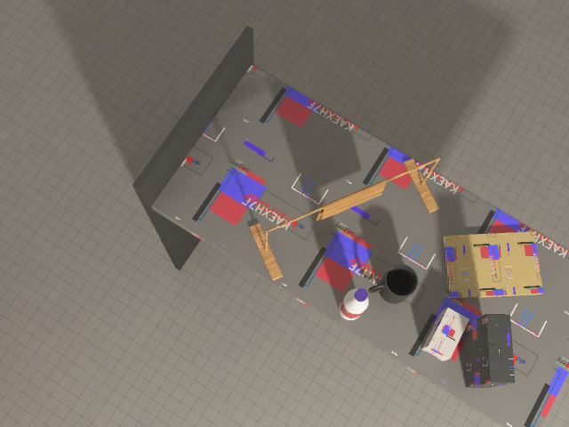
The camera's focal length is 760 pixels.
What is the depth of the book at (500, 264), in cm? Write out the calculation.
Real size ≈ 24.9 cm
Opposite edges: (447, 267), (538, 262)
Apparent size = √((538 − 447)² + (267 − 262)²) = 91 px
Depth = focal length × real size ÷ apparent size = 760 × 24.9 ÷ 91 = 208.0 cm
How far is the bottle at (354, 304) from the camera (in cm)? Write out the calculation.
Real size ≈ 5.6 cm
Opposite edges: (345, 297), (363, 311)
Apparent size = √((363 − 345)² + (311 − 297)²) = 23 px
Depth = focal length × real size ÷ apparent size = 760 × 5.6 ÷ 23 = 185.0 cm
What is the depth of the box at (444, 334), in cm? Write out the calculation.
Real size ≈ 12.4 cm
Opposite edges: (434, 356), (456, 312)
Apparent size = √((456 − 434)² + (356 − 312)²) = 49 px
Depth = focal length × real size ÷ apparent size = 760 × 12.4 ÷ 49 = 192.3 cm
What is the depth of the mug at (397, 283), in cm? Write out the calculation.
Real size ≈ 11.0 cm
Opposite edges: (382, 298), (412, 269)
Apparent size = √((412 − 382)² + (298 − 269)²) = 42 px
Depth = focal length × real size ÷ apparent size = 760 × 11.0 ÷ 42 = 199.0 cm
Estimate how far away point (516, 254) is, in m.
2.049
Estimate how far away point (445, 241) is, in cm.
205.2
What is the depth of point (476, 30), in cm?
318.7
